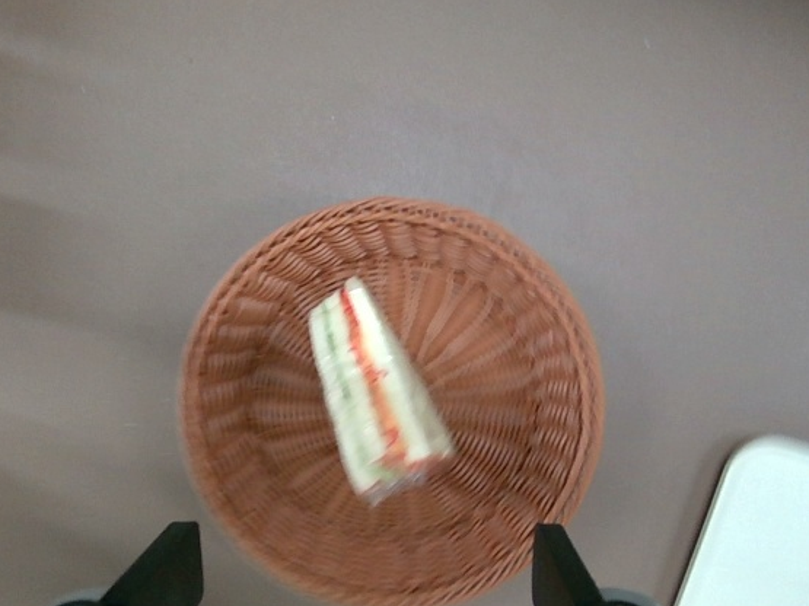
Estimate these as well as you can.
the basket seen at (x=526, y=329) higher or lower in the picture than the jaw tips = higher
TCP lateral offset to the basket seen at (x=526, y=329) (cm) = right: 9.7
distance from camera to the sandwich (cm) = 34.0
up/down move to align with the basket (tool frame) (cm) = up: 2.6
